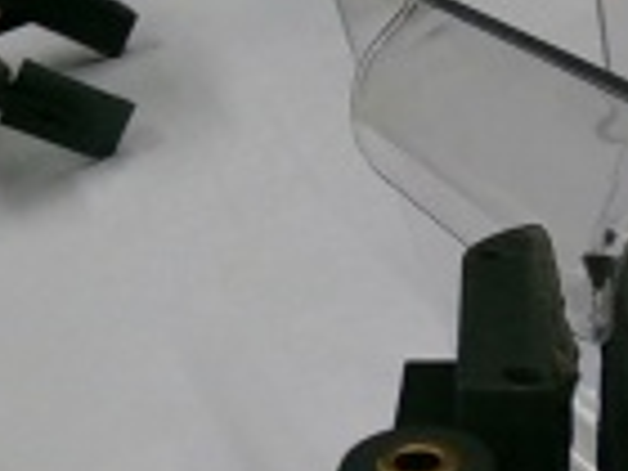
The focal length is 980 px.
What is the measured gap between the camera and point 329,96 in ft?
1.21

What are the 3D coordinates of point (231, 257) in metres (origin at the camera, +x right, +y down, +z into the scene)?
(-0.023, 0.007, 0.300)

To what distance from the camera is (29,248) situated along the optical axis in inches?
13.37

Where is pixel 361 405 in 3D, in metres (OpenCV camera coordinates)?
(0.012, 0.040, 0.231)

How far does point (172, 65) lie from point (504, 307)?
35.8 cm

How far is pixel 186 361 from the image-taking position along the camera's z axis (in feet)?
0.87

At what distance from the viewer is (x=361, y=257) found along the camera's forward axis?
28.0 centimetres

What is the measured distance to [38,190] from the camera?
37.2cm

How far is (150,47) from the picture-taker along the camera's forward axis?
0.46 meters

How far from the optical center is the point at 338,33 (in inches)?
16.29

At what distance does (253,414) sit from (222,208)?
10.0 cm

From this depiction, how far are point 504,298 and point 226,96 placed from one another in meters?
0.31

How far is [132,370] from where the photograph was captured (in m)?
0.27

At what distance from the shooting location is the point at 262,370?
25.3 cm

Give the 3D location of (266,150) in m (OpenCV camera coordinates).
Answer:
(-0.015, -0.029, 0.349)
